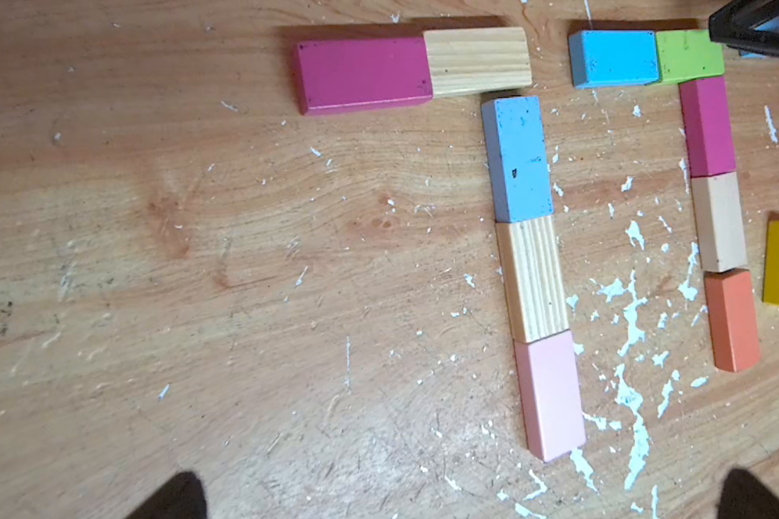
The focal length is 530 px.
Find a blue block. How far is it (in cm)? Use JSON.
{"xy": [512, 116], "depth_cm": 27.2}
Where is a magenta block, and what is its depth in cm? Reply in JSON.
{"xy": [351, 73], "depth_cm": 23.3}
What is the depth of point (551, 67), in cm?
30.2
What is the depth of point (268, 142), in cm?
23.0
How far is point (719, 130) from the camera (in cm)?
34.9
